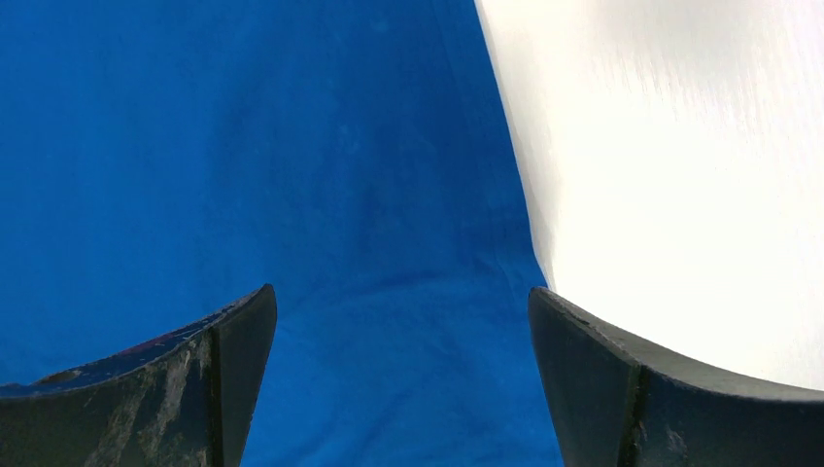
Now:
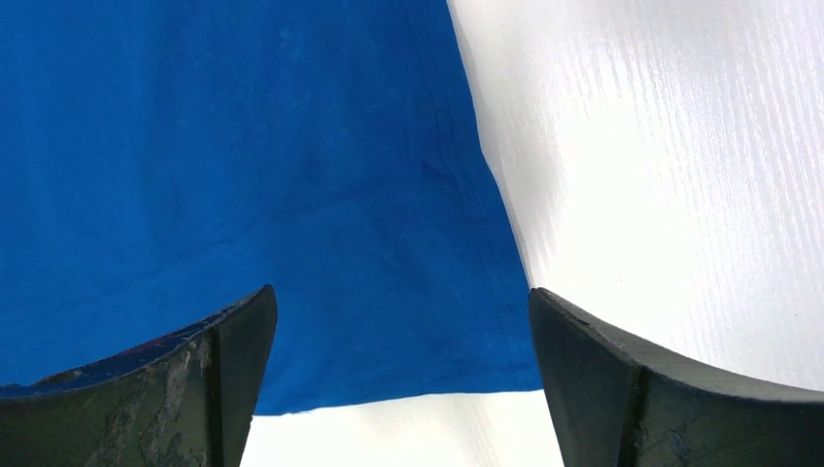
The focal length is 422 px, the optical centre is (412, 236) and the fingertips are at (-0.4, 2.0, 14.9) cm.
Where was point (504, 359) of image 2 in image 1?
[544, 443]
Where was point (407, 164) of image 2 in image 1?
[459, 257]
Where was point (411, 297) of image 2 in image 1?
[455, 380]
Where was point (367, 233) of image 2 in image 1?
[416, 319]
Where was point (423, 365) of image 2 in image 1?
[463, 445]
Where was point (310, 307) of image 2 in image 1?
[354, 384]
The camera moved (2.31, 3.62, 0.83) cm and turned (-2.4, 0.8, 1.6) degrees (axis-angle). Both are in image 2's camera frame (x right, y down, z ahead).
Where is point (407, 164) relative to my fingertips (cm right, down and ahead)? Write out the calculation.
Same point in image 1: (459, 257)
Lens distortion: small
With the camera's turn undone = (459, 257) rotated by (2.4, -0.8, -1.6) degrees = (453, 238)
Parallax in y = 238 - 164 = 74 px
Pixels from centre = 238 - 236 = 2 px
Depth = (focal length × move down - pixels from centre × move ahead) / parallax = (422 × 3.62 - 2 × 0.83) / 74 = (1527.64 - 1.66) / 74 = 1525.98 / 74 = 20.6 cm
Right of the camera = (x - centre x) × depth / focal length = (407 - 412) × 20.6 / 422 = -0.2 cm
Down from the camera = (y - centre y) × depth / focal length = (164 - 236) × 20.6 / 422 = -3.5 cm
From the fingertips = (right, down, depth) - fingertips = (-0.2, -3.5, 20.6) - (-0.4, 2.0, 14.9) = (0.2, -5.5, 5.7) cm
If I closed now, would that point be between the fingertips? no
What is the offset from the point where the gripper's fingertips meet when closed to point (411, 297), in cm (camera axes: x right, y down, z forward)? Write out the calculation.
Same point in image 1: (455, 380)
Lens distortion: small
With the camera's turn undone = (455, 380) rotated by (2.4, -0.8, -1.6) degrees = (452, 359)
Parallax in y = 359 - 297 = 62 px
Pixels from centre = 359 - 236 = 123 px
Depth = (focal length × move down - pixels from centre × move ahead) / parallax = (422 × 3.62 - 123 × 0.83) / 62 = (1527.64 - 102.09) / 62 = 1425.55 / 62 = 23.0 cm
Right of the camera = (x - centre x) × depth / focal length = (411 - 412) × 23.0 / 422 = -0.1 cm
Down from the camera = (y - centre y) × depth / focal length = (297 - 236) × 23.0 / 422 = 3.3 cm
From the fingertips = (right, down, depth) - fingertips = (-0.1, 3.3, 23.0) - (-0.4, 2.0, 14.9) = (0.3, 1.3, 8.1) cm
If I closed now, would that point be between the fingertips? no
